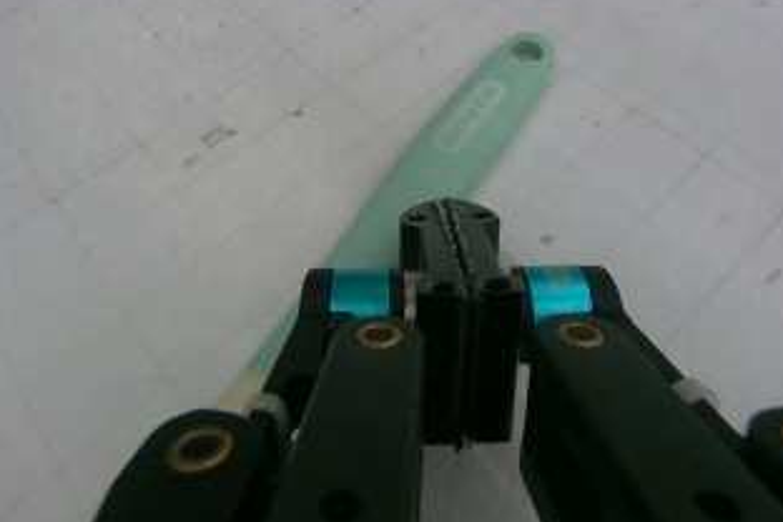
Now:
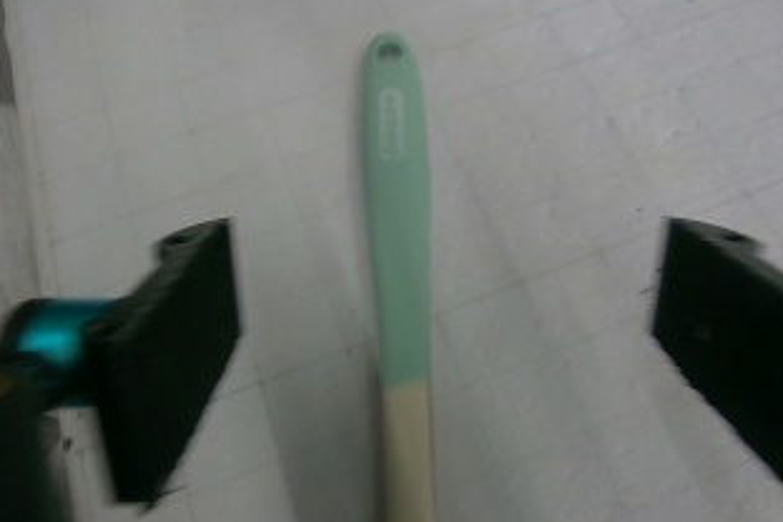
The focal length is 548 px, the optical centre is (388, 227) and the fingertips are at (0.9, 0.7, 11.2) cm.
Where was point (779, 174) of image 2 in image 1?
[318, 26]
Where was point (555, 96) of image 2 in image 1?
[101, 30]
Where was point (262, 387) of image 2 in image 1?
out of view
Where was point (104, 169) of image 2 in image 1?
out of view
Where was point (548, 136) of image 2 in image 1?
[93, 64]
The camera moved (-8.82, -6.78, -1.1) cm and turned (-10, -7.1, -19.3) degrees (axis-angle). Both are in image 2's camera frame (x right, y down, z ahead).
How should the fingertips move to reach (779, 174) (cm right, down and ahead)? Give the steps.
Same point in image 1: (318, 26)
Lens distortion: small
Without the rotation = (318, 26) rotated by (10, 7.1, 19.3) degrees = (475, -91)
Disparity in x = 475 - 779 = -304 px
Pixels from centre = 475 - 388 = 87 px
Depth = (focal length · move right - pixels from centre · move ahead) / disparity = (548 · (-8.82) - 87 · (-1.1)) / (-304) = (-4833.36 - (-95.7)) / (-304) = -4737.66 / (-304) = 15.6 cm
Right of the camera ≈ 11.3 cm
Down from the camera ≈ -1.5 cm
From the fingertips = (right, down, depth) - fingertips = (11.3, -1.5, 15.6) - (0.9, 0.7, 11.2) = (10.4, -2.2, 4.4) cm
If I closed now, would that point be between the fingertips? no
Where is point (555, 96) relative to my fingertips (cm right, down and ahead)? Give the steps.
Same point in image 1: (101, 30)
Lens distortion: small
Without the rotation = (101, 30) rotated by (10, 7.1, 19.3) degrees = (258, -151)
Disparity in x = 258 - 555 = -297 px
Pixels from centre = 258 - 388 = -130 px
Depth = (focal length · move right - pixels from centre · move ahead) / disparity = (548 · (-8.82) - (-130) · (-1.1)) / (-297) = (-4833.36 - 143) / (-297) = -4976.36 / (-297) = 16.8 cm
Right of the camera = (x - centre x) · depth / focal length = (555 - 388) · 16.8 / 548 = 5.1 cm
Down from the camera = (y - centre y) · depth / focal length = (96 - 227) · 16.8 / 548 = -4.0 cm
From the fingertips = (right, down, depth) - fingertips = (5.1, -4.0, 16.8) - (0.9, 0.7, 11.2) = (4.2, -4.7, 5.6) cm
If I closed now, would that point be between the fingertips? no
